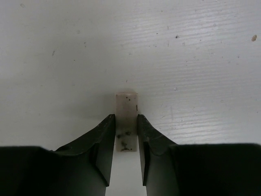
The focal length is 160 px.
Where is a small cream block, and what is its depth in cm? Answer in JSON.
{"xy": [127, 102], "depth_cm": 14.2}
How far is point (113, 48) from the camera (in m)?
0.141
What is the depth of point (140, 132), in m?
0.115
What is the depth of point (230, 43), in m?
0.143
